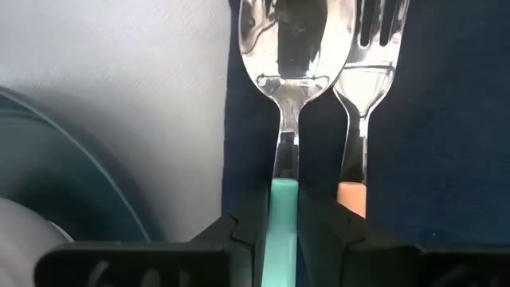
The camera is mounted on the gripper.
What's the image-vertical offset of the teal-handled spoon at <292, 48> from the gripper's line in the wrist camera?
up 5.5cm
sideways move needed to align with the teal-handled spoon at <292, 48>?
right 0.2cm
What's the depth to the orange-handled fork at <356, 96>?
9.1cm
Estimate how far the orange-handled fork at <356, 96> sits to the left or right of the gripper tips.
right 2.5cm
